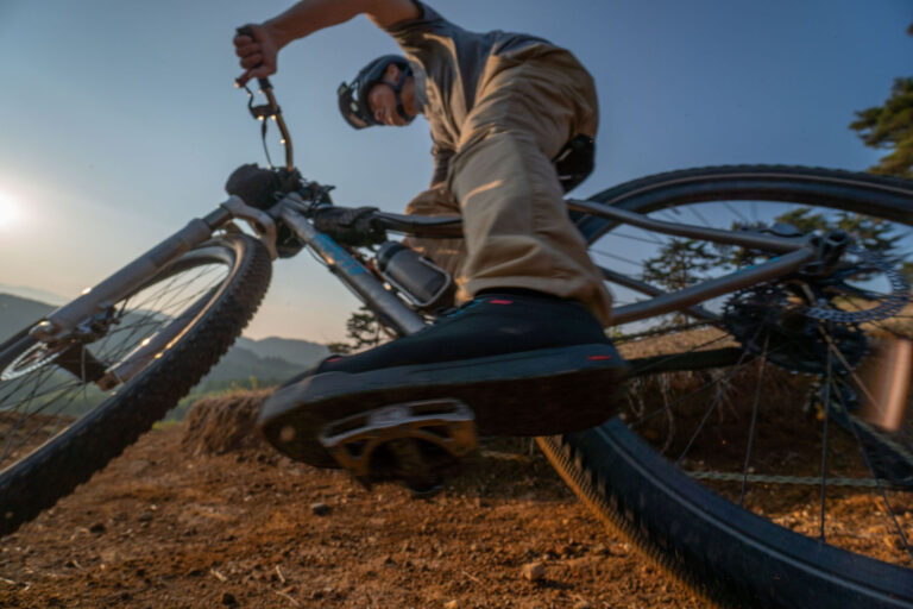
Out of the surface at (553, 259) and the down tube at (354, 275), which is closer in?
The surface at (553, 259).
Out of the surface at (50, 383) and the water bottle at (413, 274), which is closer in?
The water bottle at (413, 274).
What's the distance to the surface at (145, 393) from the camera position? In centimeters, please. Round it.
81 centimeters.
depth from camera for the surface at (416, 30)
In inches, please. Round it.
33 inches.
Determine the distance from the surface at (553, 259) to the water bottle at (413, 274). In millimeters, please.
387 millimeters.
